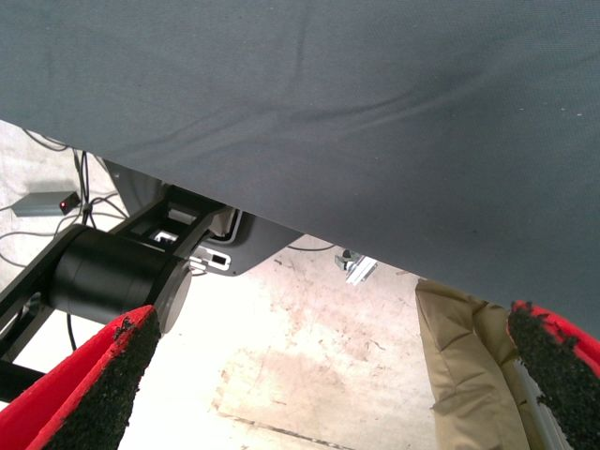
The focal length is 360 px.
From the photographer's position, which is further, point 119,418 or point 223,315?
point 223,315

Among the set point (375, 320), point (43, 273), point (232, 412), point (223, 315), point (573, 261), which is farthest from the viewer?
point (232, 412)

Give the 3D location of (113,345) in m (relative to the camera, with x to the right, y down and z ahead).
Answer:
(-0.040, 0.026, 0.075)

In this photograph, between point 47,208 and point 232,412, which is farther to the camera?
point 232,412

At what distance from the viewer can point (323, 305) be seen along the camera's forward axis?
1481mm

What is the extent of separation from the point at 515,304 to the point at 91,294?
509 mm

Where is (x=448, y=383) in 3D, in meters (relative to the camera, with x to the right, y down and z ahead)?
(0.371, 0.424, 0.926)

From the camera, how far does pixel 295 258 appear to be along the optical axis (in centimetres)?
136.5

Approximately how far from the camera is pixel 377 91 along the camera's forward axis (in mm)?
172

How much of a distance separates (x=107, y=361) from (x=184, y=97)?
0.148m

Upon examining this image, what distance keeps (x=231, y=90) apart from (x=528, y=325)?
15.9 cm

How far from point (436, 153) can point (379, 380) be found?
5.696ft

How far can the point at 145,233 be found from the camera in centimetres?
68.4

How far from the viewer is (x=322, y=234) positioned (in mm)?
222

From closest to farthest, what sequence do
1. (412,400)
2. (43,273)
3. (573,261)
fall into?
(573,261)
(43,273)
(412,400)

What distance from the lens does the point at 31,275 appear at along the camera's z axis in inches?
17.37

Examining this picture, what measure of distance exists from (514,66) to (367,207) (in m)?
0.097

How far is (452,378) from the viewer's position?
0.921 meters

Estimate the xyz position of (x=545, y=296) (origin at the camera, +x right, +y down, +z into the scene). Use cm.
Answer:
(15.2, 4.8, 22.6)

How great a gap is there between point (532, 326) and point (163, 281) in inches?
18.66

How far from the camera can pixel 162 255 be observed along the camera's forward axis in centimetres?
52.0

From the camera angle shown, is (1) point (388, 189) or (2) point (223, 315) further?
(2) point (223, 315)

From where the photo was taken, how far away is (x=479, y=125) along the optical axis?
6.86 inches
